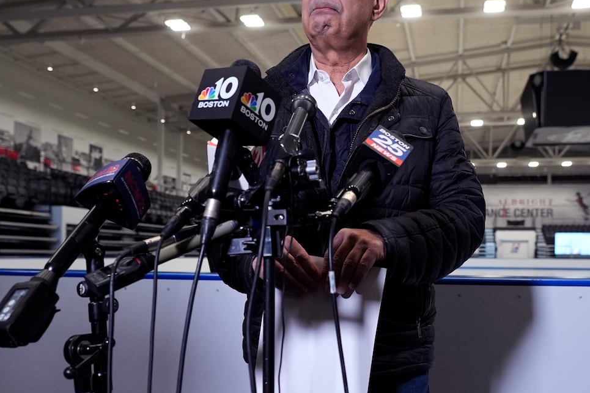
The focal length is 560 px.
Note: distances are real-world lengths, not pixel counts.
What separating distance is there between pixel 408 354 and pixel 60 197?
972 centimetres

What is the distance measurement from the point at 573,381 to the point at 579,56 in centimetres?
1311

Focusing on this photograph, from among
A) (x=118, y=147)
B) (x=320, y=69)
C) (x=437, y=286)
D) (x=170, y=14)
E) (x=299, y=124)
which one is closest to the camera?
(x=299, y=124)

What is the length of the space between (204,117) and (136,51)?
1201 cm

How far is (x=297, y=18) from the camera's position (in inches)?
363

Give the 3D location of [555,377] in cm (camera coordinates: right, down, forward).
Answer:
(71, 49, 145)

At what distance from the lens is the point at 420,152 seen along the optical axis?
3.08 feet

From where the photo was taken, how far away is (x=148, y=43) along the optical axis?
11458 mm

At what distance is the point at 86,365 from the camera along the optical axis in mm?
684

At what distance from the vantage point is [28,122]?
12232 mm

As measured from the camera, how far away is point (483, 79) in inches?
549

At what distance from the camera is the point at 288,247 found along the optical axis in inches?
28.6

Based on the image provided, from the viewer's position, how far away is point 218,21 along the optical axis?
29.1ft

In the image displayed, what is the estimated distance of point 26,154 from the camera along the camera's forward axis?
11947mm

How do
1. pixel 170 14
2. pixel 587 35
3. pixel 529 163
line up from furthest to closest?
1. pixel 529 163
2. pixel 587 35
3. pixel 170 14

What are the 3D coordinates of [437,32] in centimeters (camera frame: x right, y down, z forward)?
(272, -311, 1066)

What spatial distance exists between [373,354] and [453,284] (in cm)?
74

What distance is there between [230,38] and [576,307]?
10.3m

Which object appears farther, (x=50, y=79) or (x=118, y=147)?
(x=118, y=147)

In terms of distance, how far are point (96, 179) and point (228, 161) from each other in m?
0.20

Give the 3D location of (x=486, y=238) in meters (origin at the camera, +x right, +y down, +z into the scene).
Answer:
(4.16, 0.92, 11.78)

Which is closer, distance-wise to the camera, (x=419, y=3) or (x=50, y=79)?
(x=419, y=3)

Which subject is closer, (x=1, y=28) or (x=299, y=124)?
(x=299, y=124)
